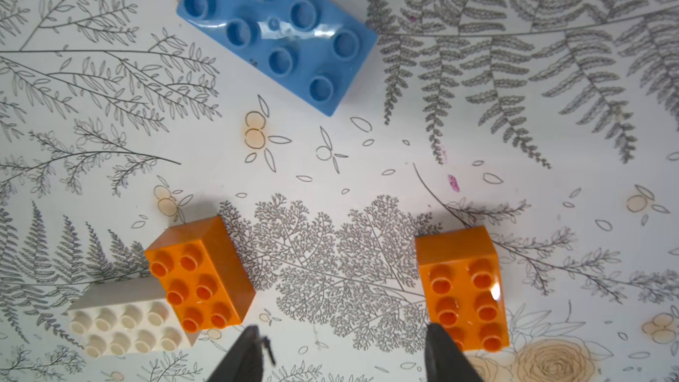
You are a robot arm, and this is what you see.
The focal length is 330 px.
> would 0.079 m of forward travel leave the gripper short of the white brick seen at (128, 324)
No
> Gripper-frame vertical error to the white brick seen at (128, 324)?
Down by 0.059 m
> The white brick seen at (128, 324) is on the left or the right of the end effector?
left
